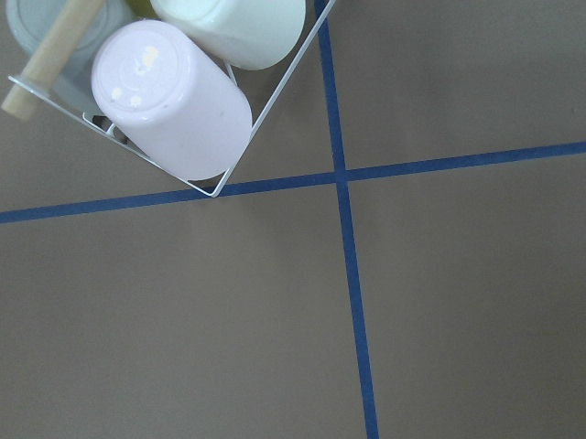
pixel (92, 176) z-depth: 15 inches
closer: pixel (319, 414) or pixel (198, 82): Pixel (198, 82)
straight-line distance pixel (92, 176) to pixel (33, 240): 3 inches
further back: pixel (40, 58) or pixel (510, 60): Pixel (510, 60)
